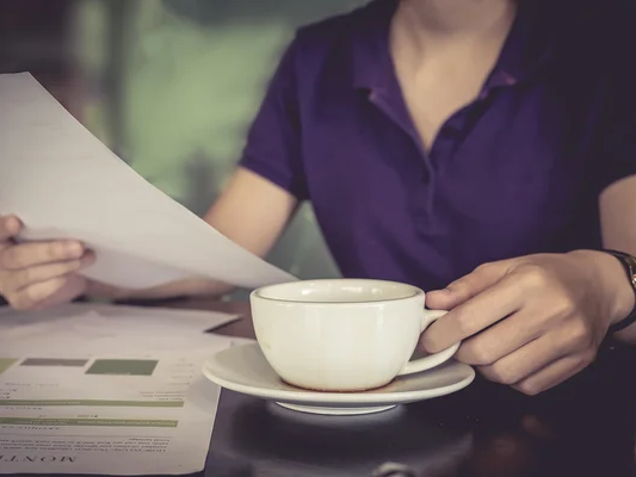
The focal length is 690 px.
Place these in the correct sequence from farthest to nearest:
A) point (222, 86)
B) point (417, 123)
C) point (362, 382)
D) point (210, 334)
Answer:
point (222, 86) > point (417, 123) > point (210, 334) > point (362, 382)

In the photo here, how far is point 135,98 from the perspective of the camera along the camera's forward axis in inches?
55.1

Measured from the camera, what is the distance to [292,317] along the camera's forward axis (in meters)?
0.38

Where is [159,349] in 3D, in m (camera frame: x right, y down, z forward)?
(-0.13, 0.09, 0.56)

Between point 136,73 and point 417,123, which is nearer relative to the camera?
point 417,123

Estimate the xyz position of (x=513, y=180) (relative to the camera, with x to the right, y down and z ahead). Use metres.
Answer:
(0.22, -0.07, 0.79)

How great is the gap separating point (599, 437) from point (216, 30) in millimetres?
1190

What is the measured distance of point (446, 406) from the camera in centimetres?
42

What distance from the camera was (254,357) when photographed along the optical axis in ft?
1.56

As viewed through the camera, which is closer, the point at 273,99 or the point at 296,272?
the point at 273,99

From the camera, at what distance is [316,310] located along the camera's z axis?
1.21ft

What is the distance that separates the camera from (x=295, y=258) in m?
1.40

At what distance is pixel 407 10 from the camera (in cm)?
90

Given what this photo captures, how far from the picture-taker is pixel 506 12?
0.86 metres

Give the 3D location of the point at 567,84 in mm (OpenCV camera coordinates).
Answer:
(283, -175, 788)

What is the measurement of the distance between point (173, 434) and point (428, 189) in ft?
1.66

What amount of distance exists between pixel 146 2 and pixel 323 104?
0.68 m

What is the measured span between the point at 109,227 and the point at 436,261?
41cm

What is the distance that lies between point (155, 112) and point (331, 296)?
105 centimetres

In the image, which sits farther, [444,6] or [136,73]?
[136,73]

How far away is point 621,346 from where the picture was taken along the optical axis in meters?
0.58

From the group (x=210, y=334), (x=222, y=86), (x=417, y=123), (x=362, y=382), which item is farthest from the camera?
(x=222, y=86)

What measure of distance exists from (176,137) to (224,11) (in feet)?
0.88
